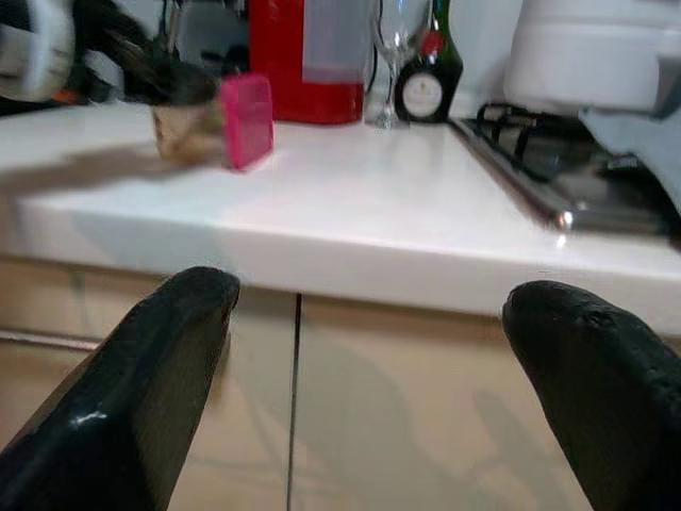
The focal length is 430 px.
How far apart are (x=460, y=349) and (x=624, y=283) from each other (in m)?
0.098

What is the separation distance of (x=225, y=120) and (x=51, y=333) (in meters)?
0.185

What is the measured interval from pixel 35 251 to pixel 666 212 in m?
0.392

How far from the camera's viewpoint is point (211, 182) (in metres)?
0.309

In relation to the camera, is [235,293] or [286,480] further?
[286,480]

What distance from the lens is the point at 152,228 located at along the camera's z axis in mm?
241

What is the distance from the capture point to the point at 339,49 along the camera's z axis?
1.747 feet

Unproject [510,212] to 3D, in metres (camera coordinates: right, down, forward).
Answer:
(0.120, -0.026, 0.295)

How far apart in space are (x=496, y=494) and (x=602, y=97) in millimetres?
438

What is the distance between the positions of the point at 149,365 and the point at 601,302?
7.9 cm

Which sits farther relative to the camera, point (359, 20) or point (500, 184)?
point (359, 20)

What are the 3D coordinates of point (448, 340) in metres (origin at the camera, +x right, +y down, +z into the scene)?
(0.070, 0.057, 0.268)

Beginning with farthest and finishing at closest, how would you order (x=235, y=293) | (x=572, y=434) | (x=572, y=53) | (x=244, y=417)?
(x=572, y=53) > (x=244, y=417) > (x=235, y=293) > (x=572, y=434)

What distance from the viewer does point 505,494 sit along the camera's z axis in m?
0.329

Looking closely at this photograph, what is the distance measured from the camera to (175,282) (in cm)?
8.4

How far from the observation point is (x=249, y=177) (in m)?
0.328

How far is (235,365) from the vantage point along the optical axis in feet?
0.965

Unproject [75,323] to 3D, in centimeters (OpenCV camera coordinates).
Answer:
(-17.1, 4.8, 27.9)

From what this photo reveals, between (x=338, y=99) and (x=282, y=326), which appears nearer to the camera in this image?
(x=282, y=326)

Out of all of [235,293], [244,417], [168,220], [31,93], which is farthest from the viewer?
[244,417]

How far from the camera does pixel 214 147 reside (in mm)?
348

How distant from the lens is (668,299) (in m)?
0.227

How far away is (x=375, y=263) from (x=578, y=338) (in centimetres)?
16.4
